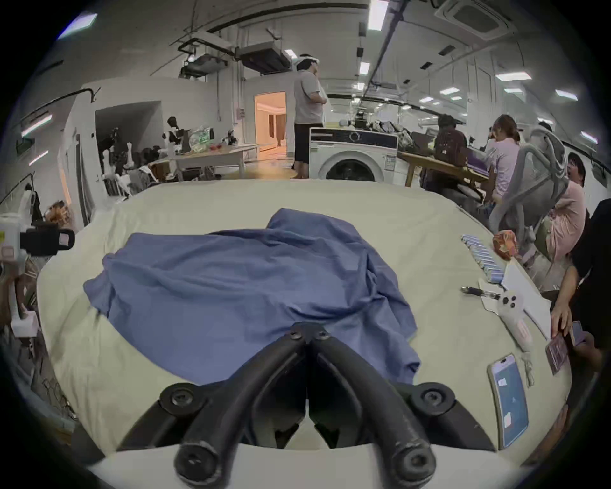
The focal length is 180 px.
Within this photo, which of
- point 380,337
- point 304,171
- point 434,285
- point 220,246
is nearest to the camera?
point 380,337

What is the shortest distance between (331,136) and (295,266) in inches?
41.09

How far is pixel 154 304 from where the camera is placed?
20.8 cm

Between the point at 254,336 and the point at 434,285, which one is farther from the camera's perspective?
the point at 434,285

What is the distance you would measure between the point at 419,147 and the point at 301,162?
4.133ft

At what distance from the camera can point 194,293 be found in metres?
0.242

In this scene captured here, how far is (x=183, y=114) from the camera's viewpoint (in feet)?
11.021

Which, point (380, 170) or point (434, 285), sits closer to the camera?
point (434, 285)

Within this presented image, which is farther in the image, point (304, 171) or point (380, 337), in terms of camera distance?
point (304, 171)

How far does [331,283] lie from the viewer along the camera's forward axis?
0.268 m

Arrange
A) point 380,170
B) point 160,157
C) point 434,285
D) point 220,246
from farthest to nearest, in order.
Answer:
point 160,157 > point 380,170 > point 220,246 > point 434,285

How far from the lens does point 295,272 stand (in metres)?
0.287

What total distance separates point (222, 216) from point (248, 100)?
645.3 cm

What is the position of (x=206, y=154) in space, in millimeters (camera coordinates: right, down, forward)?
(-628, -573, 948)

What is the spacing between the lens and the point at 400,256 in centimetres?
34.3

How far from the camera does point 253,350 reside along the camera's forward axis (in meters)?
0.180

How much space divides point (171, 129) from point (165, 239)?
3.782 m

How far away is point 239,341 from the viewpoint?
188mm

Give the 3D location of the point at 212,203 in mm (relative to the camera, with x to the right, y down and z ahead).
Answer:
(-347, -154, 609)

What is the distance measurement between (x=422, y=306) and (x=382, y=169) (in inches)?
42.54

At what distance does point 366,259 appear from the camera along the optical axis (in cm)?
29.5

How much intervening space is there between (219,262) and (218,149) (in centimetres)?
119.4

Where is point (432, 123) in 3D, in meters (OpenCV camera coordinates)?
(5.365, -5.104, 5.230)
